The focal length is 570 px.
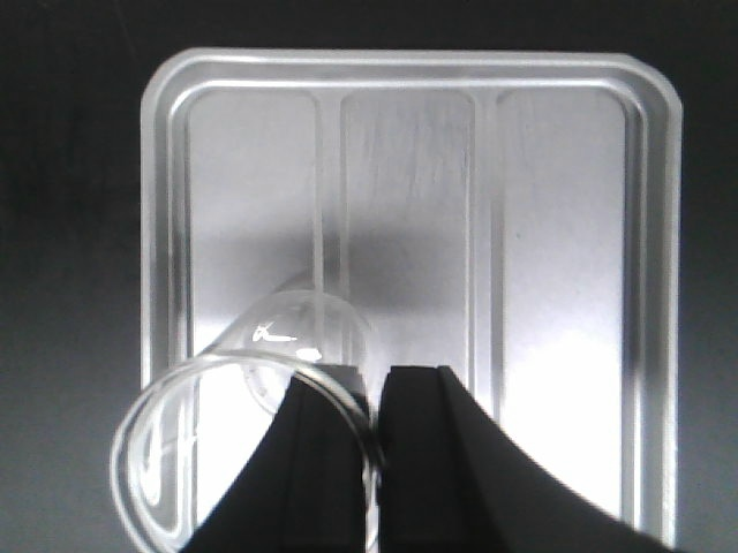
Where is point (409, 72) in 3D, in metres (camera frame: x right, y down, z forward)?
(0.013, -0.054, 0.167)

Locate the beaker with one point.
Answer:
(218, 427)

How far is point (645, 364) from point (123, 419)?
0.510 ft

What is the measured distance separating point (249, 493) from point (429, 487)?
2.5 centimetres

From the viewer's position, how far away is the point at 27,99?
0.173 metres

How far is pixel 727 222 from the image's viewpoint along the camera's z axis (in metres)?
0.173

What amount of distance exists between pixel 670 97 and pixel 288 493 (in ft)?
0.510

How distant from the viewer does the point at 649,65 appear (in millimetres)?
169

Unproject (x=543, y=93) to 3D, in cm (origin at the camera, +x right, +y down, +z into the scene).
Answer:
(5.2, -4.8, 16.8)

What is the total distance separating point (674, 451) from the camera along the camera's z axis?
0.557 feet

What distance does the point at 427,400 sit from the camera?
0.104 metres

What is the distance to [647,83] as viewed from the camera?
0.549ft

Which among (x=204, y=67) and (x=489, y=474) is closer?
(x=489, y=474)

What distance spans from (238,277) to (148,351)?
33mm

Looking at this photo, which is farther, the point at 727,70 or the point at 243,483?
the point at 727,70

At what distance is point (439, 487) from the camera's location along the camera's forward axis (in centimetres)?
8.2

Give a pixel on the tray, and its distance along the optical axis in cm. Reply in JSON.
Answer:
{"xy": [565, 230], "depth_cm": 16.9}

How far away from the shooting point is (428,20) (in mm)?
170
